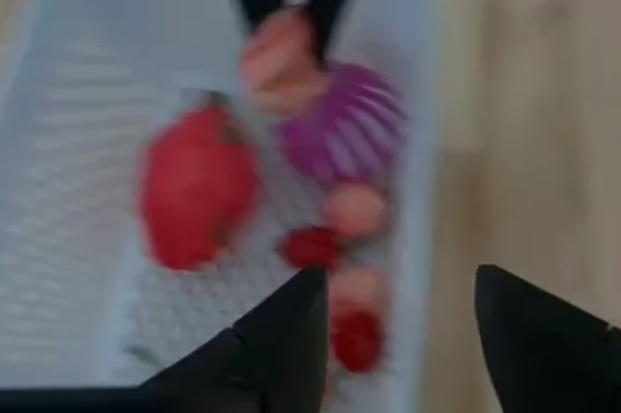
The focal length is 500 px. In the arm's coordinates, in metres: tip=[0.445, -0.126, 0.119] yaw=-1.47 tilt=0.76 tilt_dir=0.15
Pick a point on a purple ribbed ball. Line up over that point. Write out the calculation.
Purple ribbed ball: at (345, 123)
Going straight down, the gripper lands at: (395, 363)
Gap right in the image ≈ -0.020 m
Gap up in the image ≈ 0.093 m
Image right, in the arm's axes = (cos(yaw), sin(yaw)) = (cos(-1.47), sin(-1.47)) = (0.101, -0.995)
Image up, in the arm's axes = (-sin(yaw), cos(yaw)) = (0.995, 0.101)
Move = gap right × image right + gap up × image up = -0.020 × (0.101, -0.995) + 0.093 × (0.995, 0.101) = (0.091, 0.029) m
New position = tip + move = (0.445, -0.126) + (0.091, 0.029) = (0.536, -0.097) m
Distance to move = √(0.091² + 0.029²) = 0.096 m
Lined up to begin with (within 0.02 m)? 0.096 ≥ 0.02, so no
